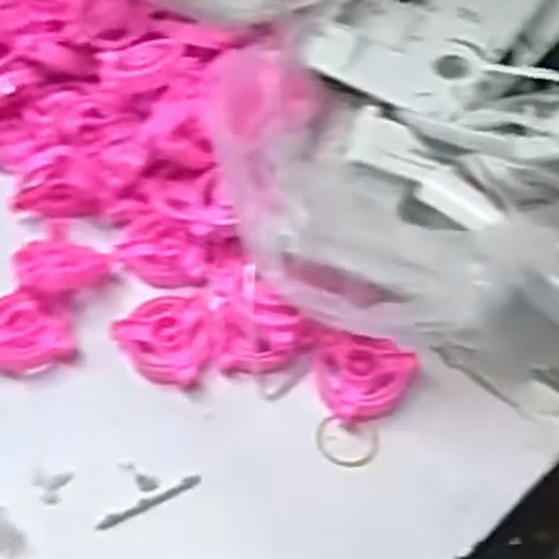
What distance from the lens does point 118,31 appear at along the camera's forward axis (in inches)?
22.77

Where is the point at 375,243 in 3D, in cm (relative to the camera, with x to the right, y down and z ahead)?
(5.0, -1.9, 46.8)

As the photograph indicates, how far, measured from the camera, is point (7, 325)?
19.46 inches

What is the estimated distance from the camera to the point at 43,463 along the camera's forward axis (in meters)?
0.466

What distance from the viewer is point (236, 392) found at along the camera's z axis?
48.6 cm

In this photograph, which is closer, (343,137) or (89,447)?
(89,447)

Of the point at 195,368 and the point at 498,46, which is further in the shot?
the point at 498,46

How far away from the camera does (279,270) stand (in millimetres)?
457

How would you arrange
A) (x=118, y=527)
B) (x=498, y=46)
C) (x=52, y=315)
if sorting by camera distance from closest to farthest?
(x=118, y=527) → (x=52, y=315) → (x=498, y=46)

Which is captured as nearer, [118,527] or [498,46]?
[118,527]

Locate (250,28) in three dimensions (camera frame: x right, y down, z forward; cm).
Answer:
(-1.9, -16.2, 57.6)

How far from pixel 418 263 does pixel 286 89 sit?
0.462 ft

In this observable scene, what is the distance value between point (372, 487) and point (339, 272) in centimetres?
10.7

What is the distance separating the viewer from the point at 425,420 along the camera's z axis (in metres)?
0.473

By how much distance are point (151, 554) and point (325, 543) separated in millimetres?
82

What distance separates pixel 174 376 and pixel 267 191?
0.367 feet

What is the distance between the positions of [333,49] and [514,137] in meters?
0.157

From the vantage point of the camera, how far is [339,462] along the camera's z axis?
18.21 inches

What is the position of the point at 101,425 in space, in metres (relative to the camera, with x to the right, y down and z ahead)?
(-0.093, 0.075, 0.474)

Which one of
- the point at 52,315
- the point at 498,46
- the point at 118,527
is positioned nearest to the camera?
the point at 118,527

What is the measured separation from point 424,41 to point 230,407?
26.4 cm

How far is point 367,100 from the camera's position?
56.1 cm

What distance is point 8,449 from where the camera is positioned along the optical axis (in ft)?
1.537
